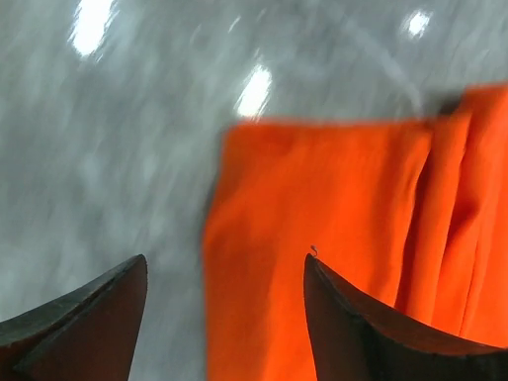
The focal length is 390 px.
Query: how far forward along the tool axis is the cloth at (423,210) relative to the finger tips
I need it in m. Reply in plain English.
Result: The axial distance from the jaws to the cloth at (423,210) is 0.029 meters.
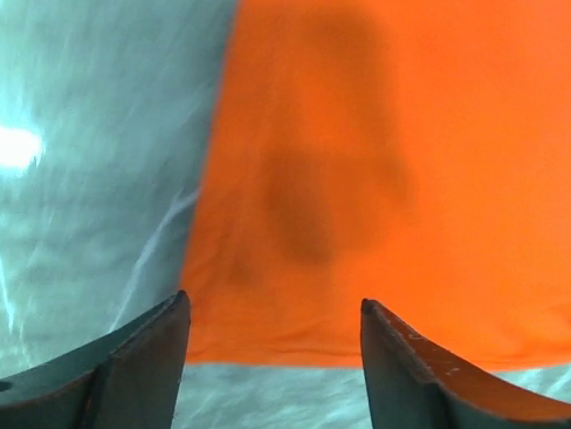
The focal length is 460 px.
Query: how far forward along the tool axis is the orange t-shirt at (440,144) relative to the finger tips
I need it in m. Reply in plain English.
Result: The axial distance from the jaws to the orange t-shirt at (440,144) is 0.069 meters.
